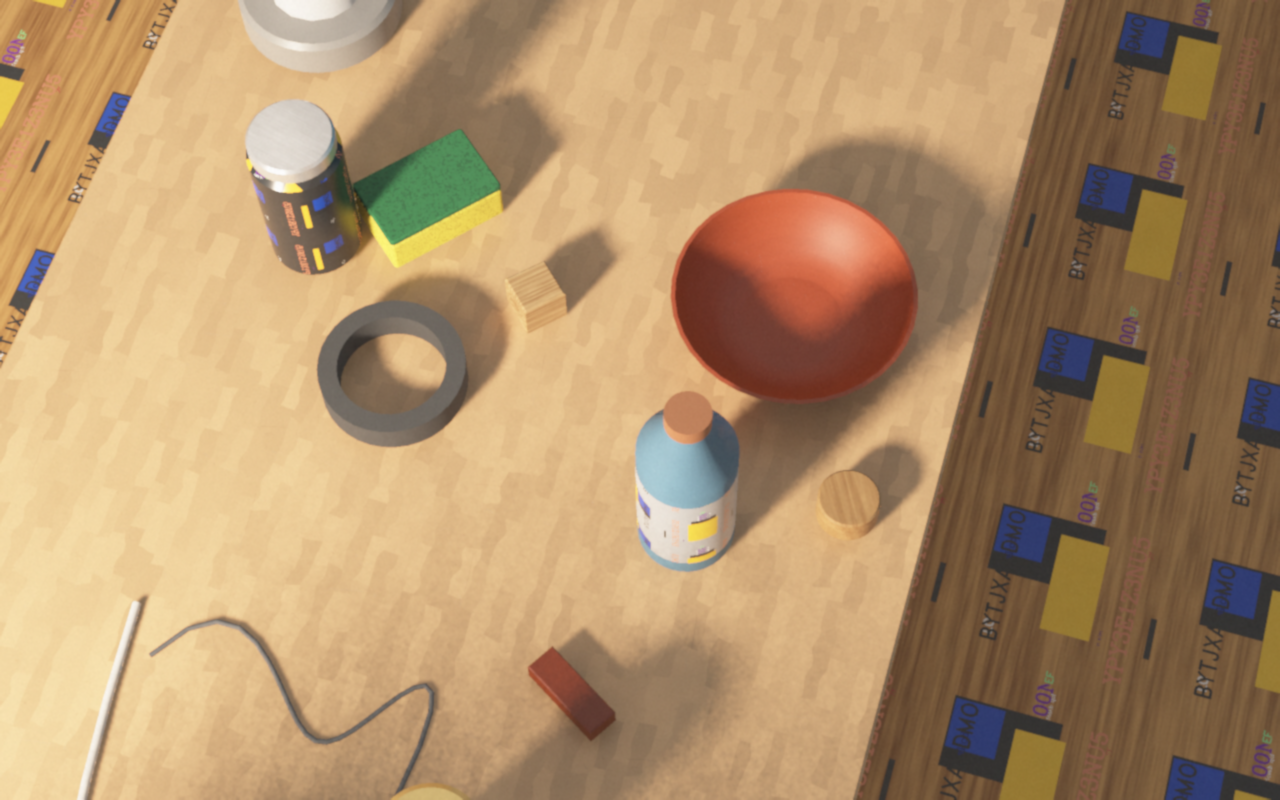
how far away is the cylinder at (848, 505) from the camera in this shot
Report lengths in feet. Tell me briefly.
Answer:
Around 4.9 feet.
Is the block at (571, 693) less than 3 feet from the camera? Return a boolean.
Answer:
false
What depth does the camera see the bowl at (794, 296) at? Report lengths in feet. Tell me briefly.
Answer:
5.3 feet from the camera.
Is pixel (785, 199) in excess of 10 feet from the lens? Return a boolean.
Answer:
false
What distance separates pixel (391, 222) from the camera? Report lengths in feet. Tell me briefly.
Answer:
Estimated at 5.2 feet.
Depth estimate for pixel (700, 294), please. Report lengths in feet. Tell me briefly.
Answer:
About 5.2 feet.
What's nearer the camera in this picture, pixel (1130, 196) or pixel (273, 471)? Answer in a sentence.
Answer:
Pretty sure it's pixel (273, 471).
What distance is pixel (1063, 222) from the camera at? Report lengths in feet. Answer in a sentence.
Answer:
That's 7.7 feet.
